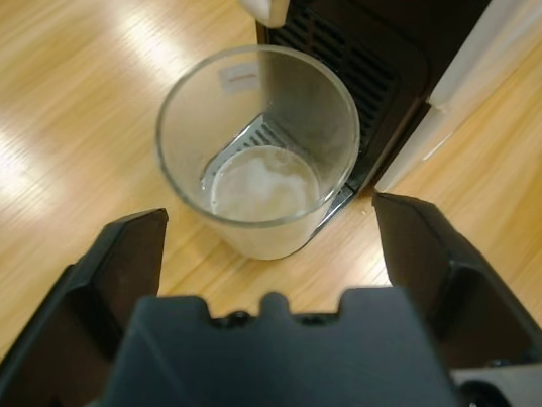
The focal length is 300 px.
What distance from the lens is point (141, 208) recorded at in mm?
212

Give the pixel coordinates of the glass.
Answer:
[260,123]

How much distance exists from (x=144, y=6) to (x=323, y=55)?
23.3 centimetres

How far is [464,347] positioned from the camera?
74 mm

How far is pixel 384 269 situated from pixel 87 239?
20.3 centimetres

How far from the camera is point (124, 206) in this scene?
0.213m

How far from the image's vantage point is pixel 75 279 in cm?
7.2

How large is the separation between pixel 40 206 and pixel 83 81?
110 mm

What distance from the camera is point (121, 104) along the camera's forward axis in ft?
0.802

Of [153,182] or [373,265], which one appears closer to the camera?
[373,265]

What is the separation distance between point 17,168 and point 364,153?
250 millimetres

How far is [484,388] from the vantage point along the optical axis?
46 millimetres

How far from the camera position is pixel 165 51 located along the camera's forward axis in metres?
0.263

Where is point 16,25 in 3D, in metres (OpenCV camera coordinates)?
(-0.234, -0.164, 0.280)

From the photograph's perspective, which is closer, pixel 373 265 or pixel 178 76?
pixel 373 265

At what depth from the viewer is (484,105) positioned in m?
0.236

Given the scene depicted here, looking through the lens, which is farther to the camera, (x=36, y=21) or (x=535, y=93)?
(x=36, y=21)

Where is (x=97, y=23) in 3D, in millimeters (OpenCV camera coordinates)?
(-154, -158, 276)
